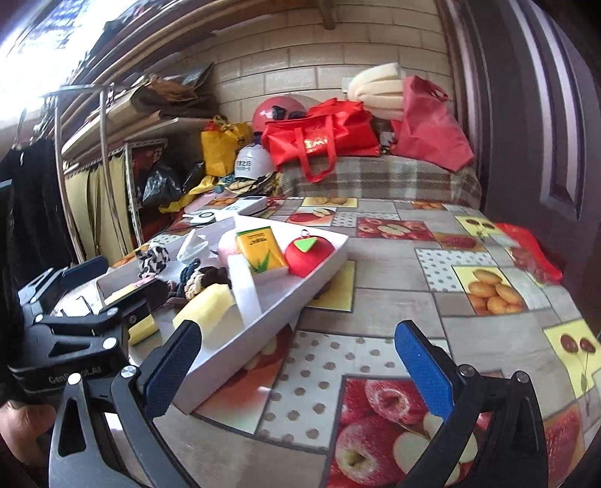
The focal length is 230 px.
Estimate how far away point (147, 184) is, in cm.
92.7
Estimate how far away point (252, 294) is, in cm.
21.0
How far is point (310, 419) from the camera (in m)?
0.14
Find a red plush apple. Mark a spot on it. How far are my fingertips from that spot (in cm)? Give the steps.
Where the fingertips would meet: at (299, 318), depth ≈ 12.9 cm
Red plush apple: at (307, 251), depth ≈ 28.3 cm
Forward = object depth - fingertip depth = 28.3 - 12.9 = 15.4 cm
Right of the fingertips ≈ 1.1 cm
Down from the fingertips ≈ -4.0 cm
Total distance = sqrt(forward^2 + right^2 + down^2) = sqrt(15.4^2 + 1.1^2 + (-4.0)^2) = 15.9 cm
